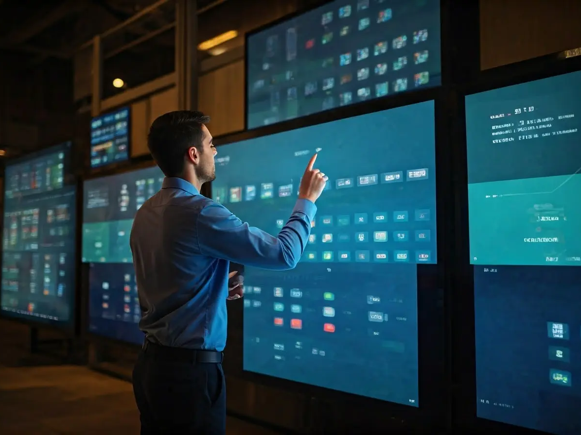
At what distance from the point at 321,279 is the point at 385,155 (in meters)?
0.56

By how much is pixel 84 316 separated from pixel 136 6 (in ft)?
8.38

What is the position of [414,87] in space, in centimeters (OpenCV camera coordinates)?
(46, -48, 206)

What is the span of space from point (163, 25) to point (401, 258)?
10.5ft

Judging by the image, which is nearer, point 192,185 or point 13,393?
point 192,185

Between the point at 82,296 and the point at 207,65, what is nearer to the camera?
the point at 207,65

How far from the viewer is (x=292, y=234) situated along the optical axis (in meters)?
1.52

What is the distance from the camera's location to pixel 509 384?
1.71m

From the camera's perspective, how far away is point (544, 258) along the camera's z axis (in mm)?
1638

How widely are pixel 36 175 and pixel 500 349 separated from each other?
13.3 feet

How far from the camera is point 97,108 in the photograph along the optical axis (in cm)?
426

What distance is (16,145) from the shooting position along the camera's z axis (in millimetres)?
6654

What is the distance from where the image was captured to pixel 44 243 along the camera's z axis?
14.5ft

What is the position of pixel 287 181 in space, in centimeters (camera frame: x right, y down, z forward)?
(-1, -15, 237)

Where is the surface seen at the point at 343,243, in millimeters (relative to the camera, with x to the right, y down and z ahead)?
(204, 101, 2166)

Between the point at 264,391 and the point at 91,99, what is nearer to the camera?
the point at 264,391

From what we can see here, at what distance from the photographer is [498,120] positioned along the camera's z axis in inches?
69.3

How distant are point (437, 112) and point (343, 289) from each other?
75 cm

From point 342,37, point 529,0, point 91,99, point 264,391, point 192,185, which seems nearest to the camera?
point 192,185

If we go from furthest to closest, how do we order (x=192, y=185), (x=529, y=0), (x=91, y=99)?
(x=91, y=99)
(x=529, y=0)
(x=192, y=185)

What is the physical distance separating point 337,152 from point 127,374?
2.43 m

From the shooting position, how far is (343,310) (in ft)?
7.05

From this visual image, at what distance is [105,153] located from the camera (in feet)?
13.1
